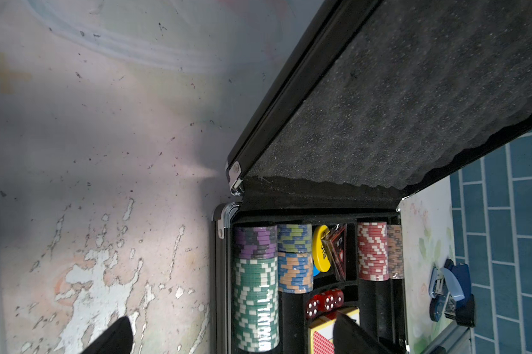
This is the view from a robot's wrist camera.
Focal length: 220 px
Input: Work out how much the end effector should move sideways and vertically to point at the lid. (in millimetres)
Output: 108 right, then 84 up
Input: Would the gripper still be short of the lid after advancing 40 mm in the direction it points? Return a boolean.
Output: true
